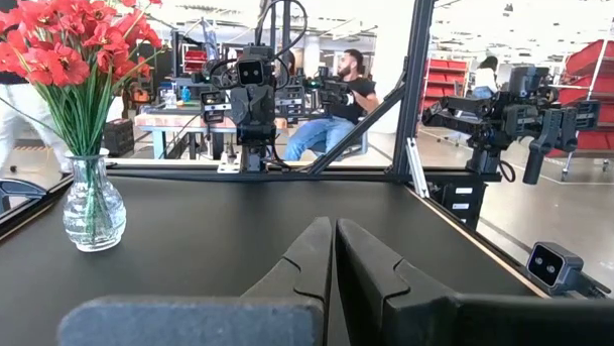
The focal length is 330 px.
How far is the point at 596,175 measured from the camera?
395.9 centimetres

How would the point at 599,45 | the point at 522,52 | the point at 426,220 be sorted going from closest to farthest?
the point at 426,220
the point at 599,45
the point at 522,52

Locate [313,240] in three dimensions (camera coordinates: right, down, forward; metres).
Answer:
(0.002, 0.017, 0.084)

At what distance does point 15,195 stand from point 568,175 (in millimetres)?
4825

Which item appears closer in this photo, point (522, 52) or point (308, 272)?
point (308, 272)

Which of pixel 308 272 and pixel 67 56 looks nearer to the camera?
pixel 308 272

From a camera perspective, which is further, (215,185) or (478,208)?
(478,208)

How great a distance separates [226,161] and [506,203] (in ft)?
9.725

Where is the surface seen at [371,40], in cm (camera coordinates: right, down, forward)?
(80.1, -164.0, 406.8)

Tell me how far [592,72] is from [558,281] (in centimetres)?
433.0

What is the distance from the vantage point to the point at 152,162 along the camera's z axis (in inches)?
30.48

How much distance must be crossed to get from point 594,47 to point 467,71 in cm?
125.9

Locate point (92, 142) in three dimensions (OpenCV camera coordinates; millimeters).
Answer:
(-270, -38, 406)

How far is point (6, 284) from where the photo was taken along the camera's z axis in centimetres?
35.2

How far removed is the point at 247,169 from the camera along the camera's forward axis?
29.21 inches

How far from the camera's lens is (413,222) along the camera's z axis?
57.6 centimetres

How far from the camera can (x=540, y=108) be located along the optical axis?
0.734 meters

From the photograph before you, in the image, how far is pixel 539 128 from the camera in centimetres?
72.5

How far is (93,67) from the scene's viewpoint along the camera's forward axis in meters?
0.348

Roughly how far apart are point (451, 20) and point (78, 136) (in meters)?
4.756

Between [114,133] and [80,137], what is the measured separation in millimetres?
3708

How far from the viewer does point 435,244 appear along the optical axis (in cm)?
50.5

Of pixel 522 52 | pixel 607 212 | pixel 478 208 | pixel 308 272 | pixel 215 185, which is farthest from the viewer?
pixel 522 52
